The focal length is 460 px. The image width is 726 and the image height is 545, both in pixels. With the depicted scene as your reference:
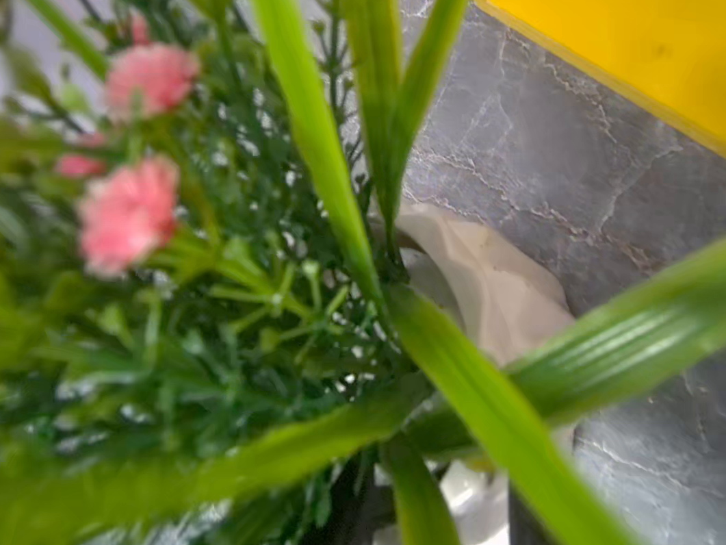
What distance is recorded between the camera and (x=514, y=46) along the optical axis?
18.6cm

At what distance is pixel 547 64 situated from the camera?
175 mm

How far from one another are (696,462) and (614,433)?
23mm

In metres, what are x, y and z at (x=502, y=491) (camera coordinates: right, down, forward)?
(0.034, 0.048, 0.110)

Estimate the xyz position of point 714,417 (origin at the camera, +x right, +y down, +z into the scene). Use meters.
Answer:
(0.107, 0.041, 0.129)

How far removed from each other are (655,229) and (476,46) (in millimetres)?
110

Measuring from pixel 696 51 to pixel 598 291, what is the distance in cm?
8.3

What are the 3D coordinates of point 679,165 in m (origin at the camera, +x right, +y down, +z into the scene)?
(0.110, -0.034, 0.142)

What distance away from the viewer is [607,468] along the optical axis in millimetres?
146

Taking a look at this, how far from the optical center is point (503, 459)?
0.071m

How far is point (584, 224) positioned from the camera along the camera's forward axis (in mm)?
159

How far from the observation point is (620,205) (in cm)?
15.2

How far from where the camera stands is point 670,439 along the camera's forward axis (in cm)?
13.6

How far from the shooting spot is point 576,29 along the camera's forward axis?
160 millimetres

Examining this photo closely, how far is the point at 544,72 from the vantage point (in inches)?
6.92
